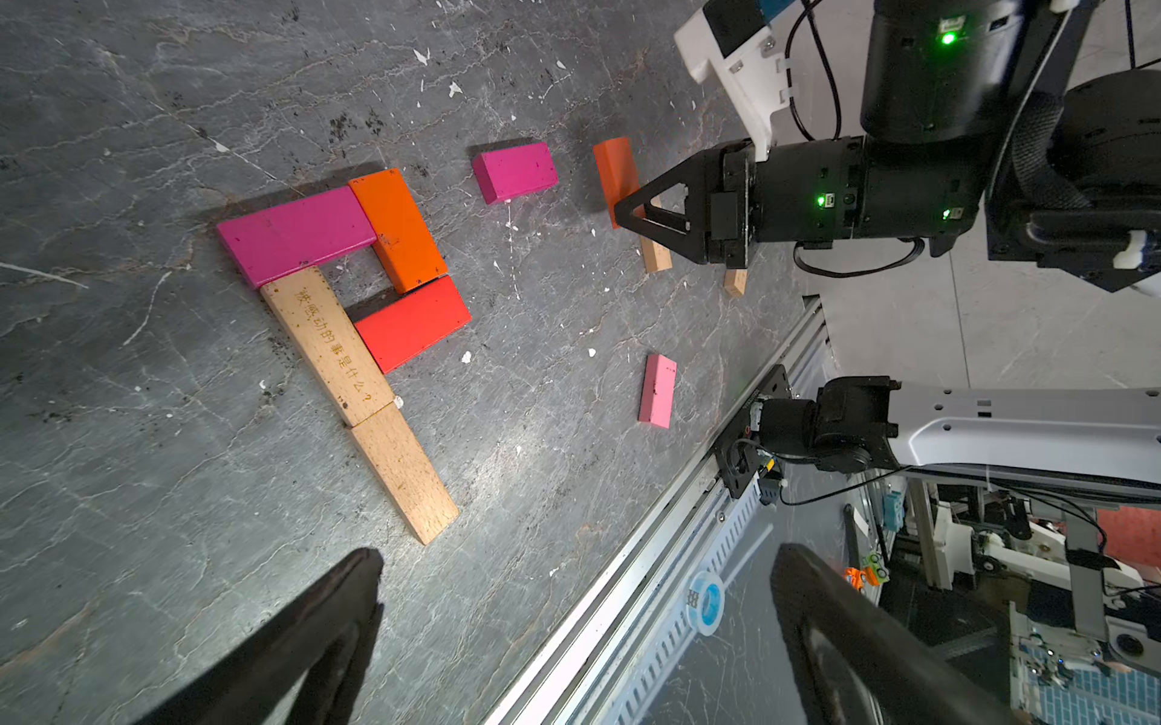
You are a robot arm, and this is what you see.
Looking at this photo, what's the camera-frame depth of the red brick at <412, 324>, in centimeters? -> ~22.3 cm
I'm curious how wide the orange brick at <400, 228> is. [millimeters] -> ~27 mm
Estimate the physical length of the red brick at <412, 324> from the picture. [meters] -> ~0.057 m
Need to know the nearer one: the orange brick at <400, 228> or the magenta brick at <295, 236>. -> the magenta brick
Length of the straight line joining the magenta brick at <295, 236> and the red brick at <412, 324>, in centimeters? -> ~6.4 cm
